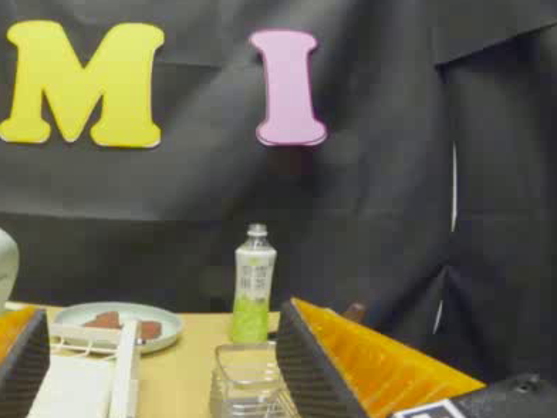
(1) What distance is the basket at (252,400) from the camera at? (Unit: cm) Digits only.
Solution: 34.7
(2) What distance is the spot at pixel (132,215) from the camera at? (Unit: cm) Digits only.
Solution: 91.7
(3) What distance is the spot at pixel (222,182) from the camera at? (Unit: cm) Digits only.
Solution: 96.9
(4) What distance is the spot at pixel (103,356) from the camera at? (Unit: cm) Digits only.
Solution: 54.2
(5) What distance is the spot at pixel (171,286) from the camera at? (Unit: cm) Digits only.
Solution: 94.7
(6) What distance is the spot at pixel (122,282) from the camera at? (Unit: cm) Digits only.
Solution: 91.6
